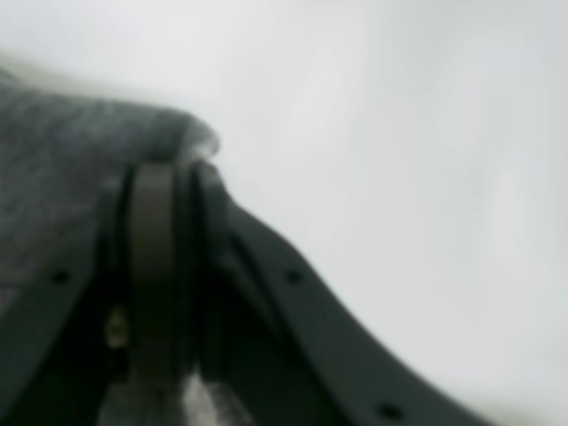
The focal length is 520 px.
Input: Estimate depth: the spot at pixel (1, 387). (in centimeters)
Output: 5.6
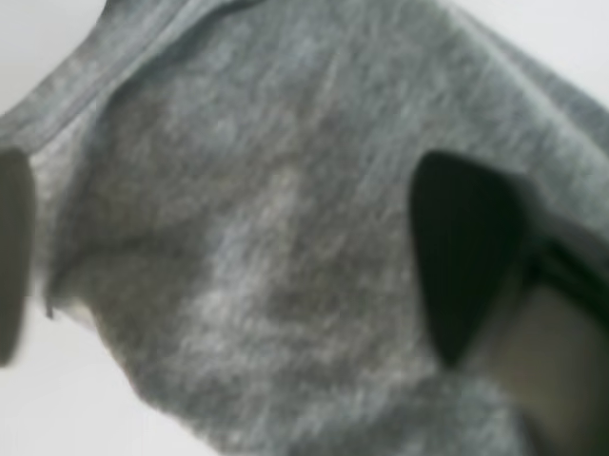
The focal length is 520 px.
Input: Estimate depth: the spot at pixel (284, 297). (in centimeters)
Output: 16.3
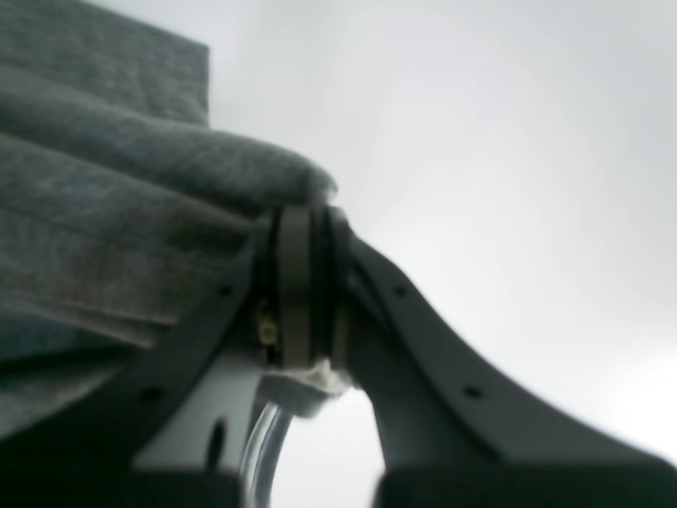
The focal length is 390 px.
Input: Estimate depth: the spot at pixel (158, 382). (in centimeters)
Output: 5.9
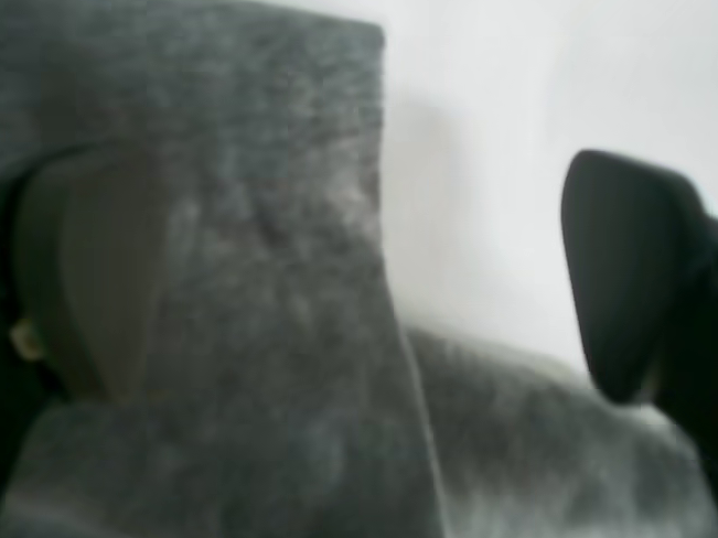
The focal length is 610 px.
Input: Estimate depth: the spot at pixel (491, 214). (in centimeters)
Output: 17.4
